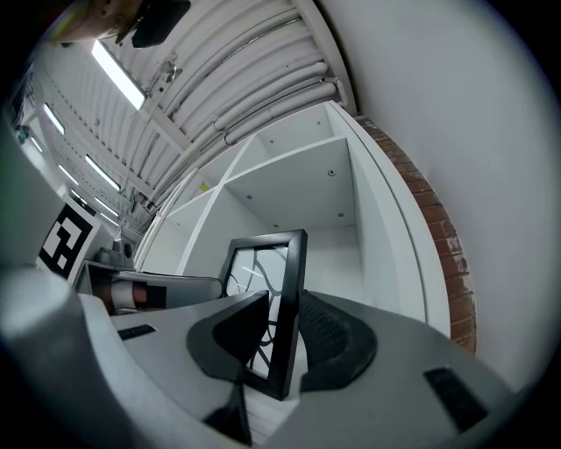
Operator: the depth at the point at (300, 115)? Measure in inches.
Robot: 14.5 in.
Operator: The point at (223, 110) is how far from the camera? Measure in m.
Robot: The camera is 1.046 m from the point at (223, 110).
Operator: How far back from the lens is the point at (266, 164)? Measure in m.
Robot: Depth: 0.224 m.
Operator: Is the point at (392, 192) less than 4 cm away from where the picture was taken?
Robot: No
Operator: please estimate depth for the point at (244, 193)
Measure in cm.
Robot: 29.0 cm from the camera.
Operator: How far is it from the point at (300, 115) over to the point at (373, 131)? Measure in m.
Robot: Straight line: 0.641 m.
